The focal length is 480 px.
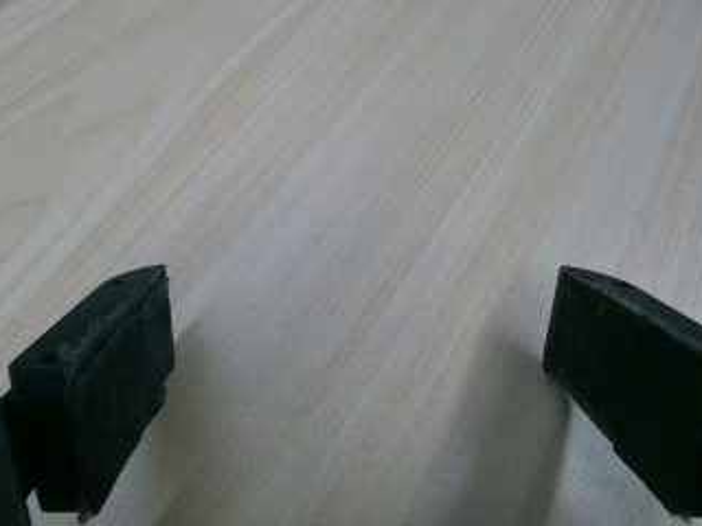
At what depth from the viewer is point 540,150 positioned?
0.448ft

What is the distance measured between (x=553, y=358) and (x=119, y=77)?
142mm

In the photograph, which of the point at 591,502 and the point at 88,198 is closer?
the point at 591,502

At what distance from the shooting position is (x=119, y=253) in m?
0.11

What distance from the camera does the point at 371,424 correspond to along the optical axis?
99 mm

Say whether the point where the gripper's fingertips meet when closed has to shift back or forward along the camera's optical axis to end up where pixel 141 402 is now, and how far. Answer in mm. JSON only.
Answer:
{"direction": "back", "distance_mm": 38}

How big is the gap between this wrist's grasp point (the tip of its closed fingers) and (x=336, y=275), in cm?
0.7

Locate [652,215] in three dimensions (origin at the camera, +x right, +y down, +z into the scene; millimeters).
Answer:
(78, -12, 128)

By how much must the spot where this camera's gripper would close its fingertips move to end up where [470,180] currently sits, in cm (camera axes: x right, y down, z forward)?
(3.0, -3.0, 1.6)

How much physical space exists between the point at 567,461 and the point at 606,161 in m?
0.08

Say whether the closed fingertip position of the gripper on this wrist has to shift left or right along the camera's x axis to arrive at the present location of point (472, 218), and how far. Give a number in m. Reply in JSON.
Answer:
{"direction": "right", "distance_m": 0.029}

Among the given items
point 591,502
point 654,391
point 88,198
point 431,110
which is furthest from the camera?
point 431,110

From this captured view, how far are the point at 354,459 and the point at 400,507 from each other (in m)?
0.01

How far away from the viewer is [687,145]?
14.0 centimetres

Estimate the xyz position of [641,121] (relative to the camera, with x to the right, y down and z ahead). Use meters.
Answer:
(0.084, -0.041, 0.144)

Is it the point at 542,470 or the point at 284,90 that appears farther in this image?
the point at 284,90

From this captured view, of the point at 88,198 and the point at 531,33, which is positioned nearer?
the point at 88,198

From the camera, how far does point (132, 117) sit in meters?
0.13

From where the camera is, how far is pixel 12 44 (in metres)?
0.14

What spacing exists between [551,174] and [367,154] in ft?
0.17

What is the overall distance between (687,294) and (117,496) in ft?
0.44

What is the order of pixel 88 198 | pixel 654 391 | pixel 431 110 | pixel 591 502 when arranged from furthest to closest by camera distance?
pixel 431 110 > pixel 88 198 > pixel 591 502 > pixel 654 391

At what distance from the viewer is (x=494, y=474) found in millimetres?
97

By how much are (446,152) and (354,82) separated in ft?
0.12

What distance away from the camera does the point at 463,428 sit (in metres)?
0.10

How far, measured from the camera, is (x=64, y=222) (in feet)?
0.38

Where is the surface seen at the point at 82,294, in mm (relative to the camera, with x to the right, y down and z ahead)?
(-63, 7, 107)
